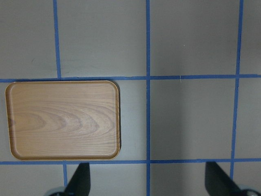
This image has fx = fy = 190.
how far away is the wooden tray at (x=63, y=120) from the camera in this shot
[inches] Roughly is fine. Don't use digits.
Twenty-one inches.
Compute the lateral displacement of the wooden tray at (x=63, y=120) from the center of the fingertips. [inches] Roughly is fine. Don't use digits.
Left by eight inches.
